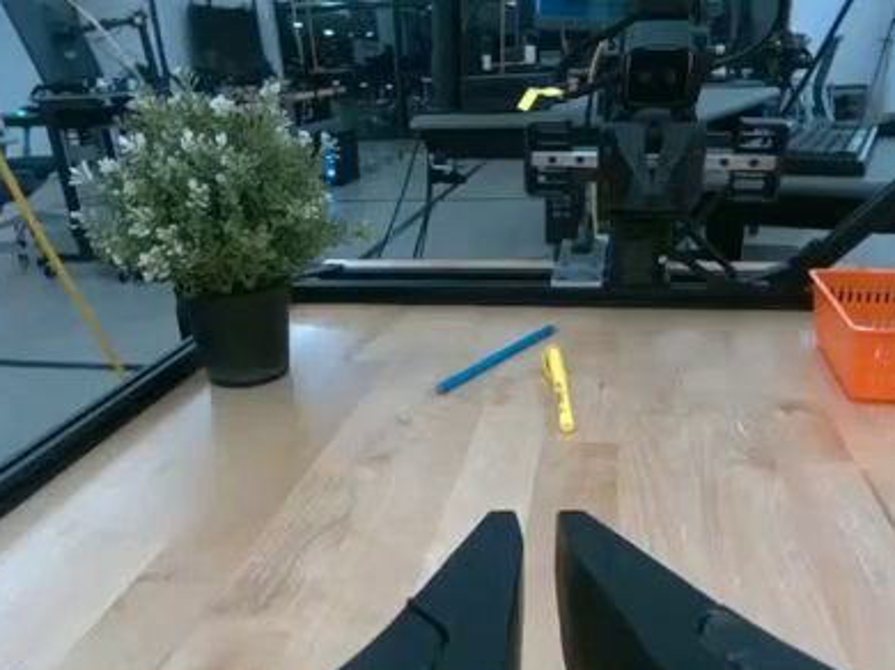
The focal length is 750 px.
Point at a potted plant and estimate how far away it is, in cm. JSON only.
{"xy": [205, 216], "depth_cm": 47.9}
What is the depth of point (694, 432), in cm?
48.6
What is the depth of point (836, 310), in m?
0.54
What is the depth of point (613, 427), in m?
0.50
